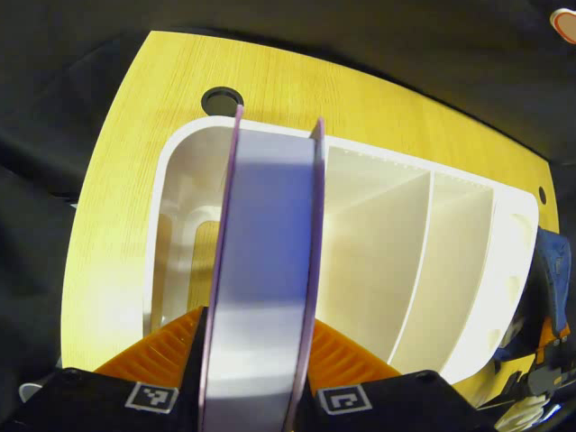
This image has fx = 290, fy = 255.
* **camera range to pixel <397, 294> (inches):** 7.9
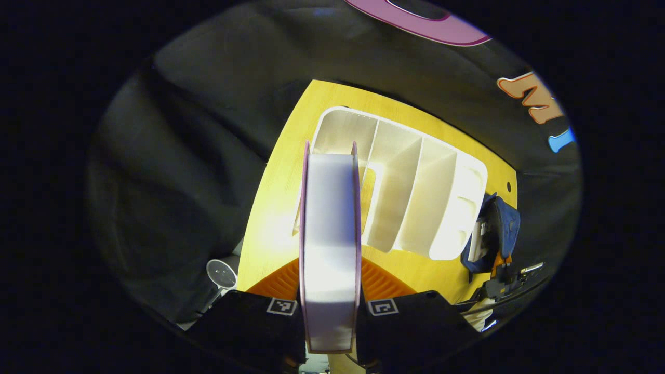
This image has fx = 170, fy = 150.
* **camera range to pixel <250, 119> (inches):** 17.7
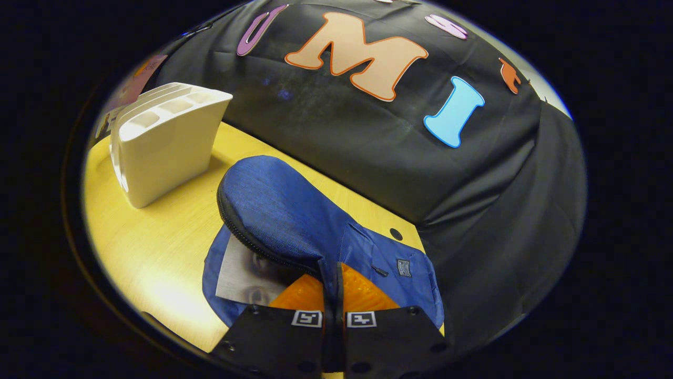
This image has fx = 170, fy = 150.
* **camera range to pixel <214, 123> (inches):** 8.5
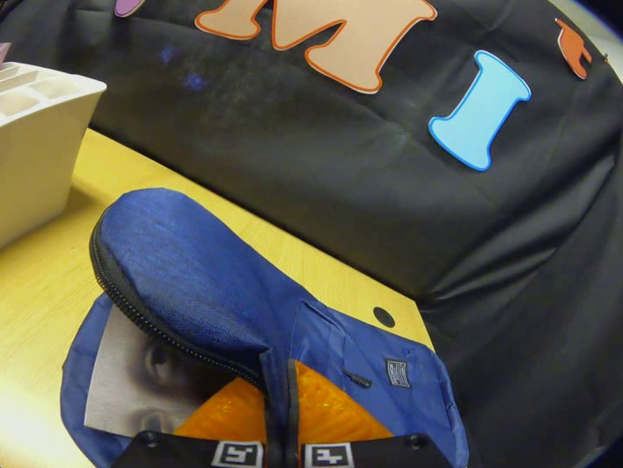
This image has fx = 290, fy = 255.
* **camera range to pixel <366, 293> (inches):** 22.0
